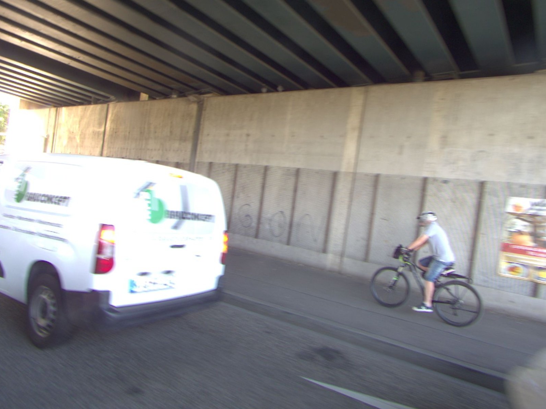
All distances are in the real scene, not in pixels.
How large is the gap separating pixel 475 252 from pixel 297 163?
4580 mm

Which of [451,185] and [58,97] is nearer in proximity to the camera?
[451,185]

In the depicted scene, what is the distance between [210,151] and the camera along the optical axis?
1080 centimetres

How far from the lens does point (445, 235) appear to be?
208 inches

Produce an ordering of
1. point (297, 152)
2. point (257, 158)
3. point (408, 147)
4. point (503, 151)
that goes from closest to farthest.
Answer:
point (503, 151) < point (408, 147) < point (297, 152) < point (257, 158)

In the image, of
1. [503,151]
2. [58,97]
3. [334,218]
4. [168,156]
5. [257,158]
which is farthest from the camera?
[58,97]

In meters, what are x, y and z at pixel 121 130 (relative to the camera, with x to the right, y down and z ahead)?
(-5.98, -2.82, 13.45)

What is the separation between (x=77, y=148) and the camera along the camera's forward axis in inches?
597

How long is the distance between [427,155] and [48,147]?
56.1 feet

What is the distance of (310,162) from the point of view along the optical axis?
8847 millimetres

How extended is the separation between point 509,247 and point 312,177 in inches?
177

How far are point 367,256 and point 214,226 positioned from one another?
4.93 meters

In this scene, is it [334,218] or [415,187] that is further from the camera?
[334,218]

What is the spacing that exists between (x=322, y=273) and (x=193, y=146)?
6.09m

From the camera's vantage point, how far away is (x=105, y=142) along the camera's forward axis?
14.1m

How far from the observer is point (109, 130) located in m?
14.0

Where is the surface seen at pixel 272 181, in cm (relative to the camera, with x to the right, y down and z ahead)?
(0, -63, 945)

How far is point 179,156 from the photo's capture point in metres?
11.5

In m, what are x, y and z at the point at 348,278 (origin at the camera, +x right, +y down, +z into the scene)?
(1.76, 1.68, 7.80)

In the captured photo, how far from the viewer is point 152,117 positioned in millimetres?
12485

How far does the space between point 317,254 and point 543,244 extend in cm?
455

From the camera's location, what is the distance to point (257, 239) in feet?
31.3

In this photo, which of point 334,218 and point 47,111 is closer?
point 334,218
